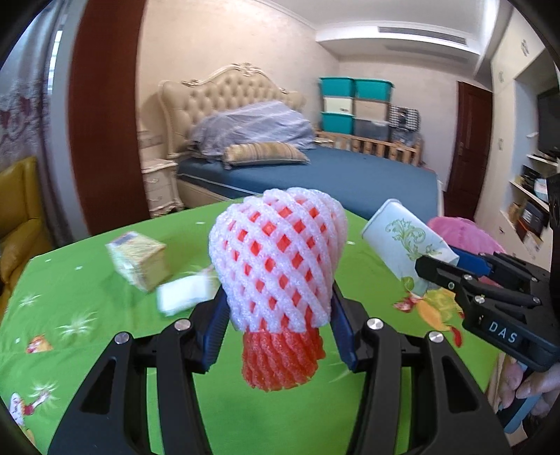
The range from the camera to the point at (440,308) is 21.3 centimeters.
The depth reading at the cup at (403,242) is 16.5 centimeters.
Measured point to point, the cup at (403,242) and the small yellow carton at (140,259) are 28.2 centimeters apart.
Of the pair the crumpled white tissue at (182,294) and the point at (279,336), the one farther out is the crumpled white tissue at (182,294).
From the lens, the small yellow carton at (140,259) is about 22.1 centimeters away.
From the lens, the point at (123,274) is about 25.4 centimeters away.
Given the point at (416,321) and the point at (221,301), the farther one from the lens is the point at (416,321).
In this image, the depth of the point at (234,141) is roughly 157.5 centimeters.
